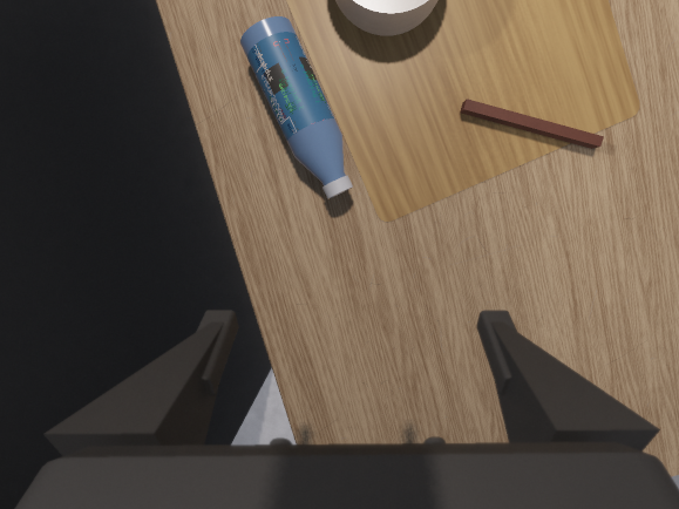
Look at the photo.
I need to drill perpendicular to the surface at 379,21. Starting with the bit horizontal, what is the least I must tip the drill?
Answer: 1 deg
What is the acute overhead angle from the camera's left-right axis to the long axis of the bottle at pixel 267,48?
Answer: 65 deg
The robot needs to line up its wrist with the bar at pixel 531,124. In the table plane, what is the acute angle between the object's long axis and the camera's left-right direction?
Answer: 14 deg
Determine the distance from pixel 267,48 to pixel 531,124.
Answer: 279 mm
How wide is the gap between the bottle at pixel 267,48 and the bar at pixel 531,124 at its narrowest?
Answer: 132 mm
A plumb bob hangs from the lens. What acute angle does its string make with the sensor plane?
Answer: 82 deg
